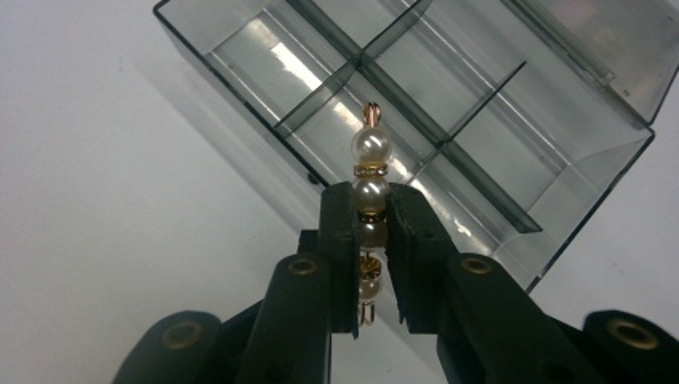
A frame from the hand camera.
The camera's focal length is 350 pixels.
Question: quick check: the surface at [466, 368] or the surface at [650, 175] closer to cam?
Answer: The surface at [466, 368], I think.

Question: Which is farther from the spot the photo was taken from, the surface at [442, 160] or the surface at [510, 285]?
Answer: The surface at [442, 160] lies farther out.

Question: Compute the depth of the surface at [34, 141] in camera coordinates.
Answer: Depth: 16.4 centimetres.

